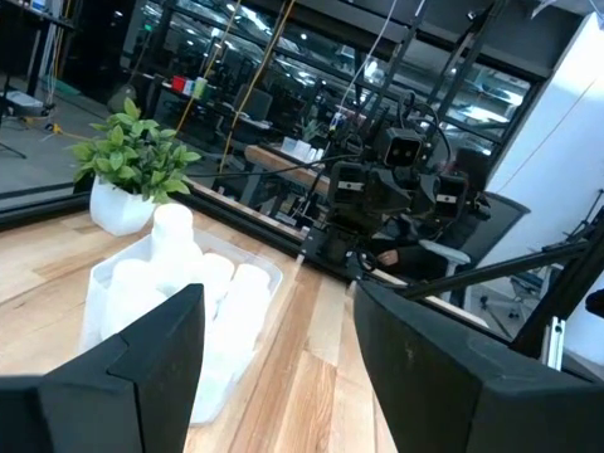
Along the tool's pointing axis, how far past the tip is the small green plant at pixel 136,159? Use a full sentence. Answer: The forward distance from the fingertips along the gripper's pointing direction to the small green plant at pixel 136,159 is 40.3 centimetres.
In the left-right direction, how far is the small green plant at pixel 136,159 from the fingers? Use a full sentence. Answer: Relative to the jaws, the side-to-side position of the small green plant at pixel 136,159 is 14.7 centimetres to the left.
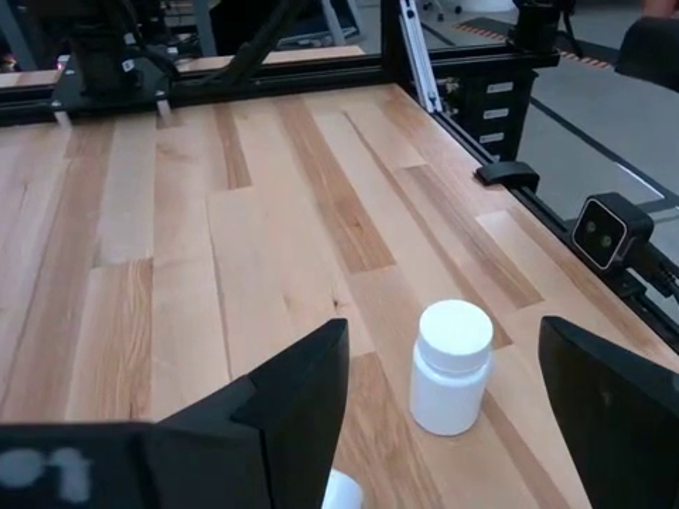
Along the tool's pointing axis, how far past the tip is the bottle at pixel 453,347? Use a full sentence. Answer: The forward distance from the fingertips along the gripper's pointing direction to the bottle at pixel 453,347 is 8.9 centimetres.
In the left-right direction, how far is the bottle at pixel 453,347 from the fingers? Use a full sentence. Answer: Relative to the jaws, the side-to-side position of the bottle at pixel 453,347 is 1.1 centimetres to the right.
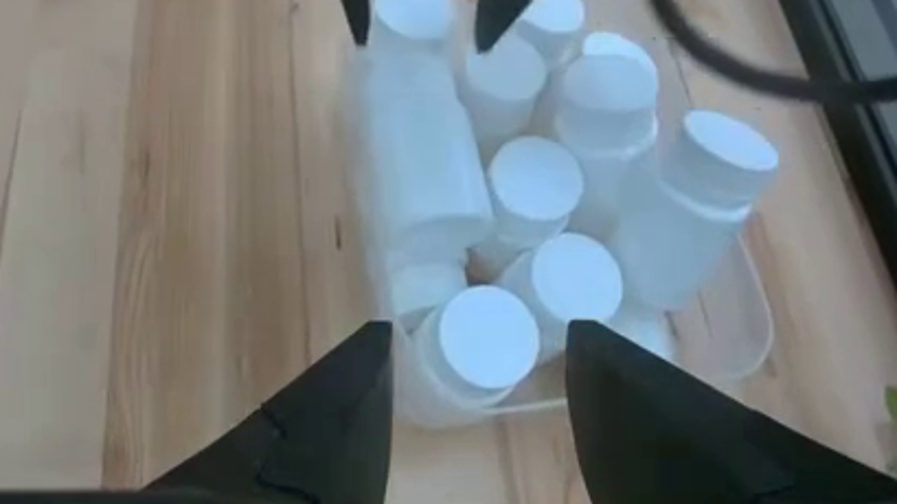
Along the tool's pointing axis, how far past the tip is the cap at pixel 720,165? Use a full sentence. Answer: The forward distance from the fingertips along the gripper's pointing direction to the cap at pixel 720,165 is 14.7 centimetres.
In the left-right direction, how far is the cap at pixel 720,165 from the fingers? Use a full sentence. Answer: Relative to the jaws, the side-to-side position of the cap at pixel 720,165 is 9.8 centimetres to the right.
